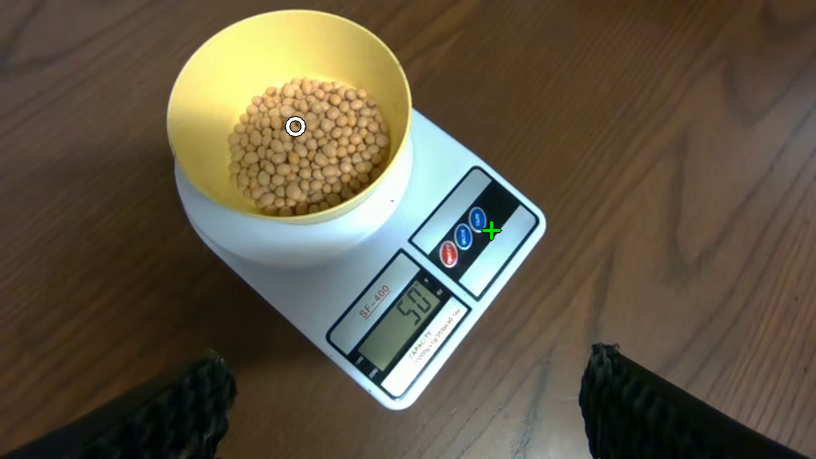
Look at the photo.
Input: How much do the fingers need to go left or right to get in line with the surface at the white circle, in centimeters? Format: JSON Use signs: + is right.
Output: {"right_cm": -6.6}
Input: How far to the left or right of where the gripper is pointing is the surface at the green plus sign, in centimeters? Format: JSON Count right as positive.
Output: {"right_cm": 5.0}
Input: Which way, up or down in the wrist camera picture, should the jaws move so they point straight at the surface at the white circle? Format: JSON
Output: {"result": "up"}
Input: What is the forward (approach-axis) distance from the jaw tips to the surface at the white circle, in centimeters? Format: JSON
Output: {"result_cm": 16.8}
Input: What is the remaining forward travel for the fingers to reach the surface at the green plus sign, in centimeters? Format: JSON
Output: {"result_cm": 16.1}
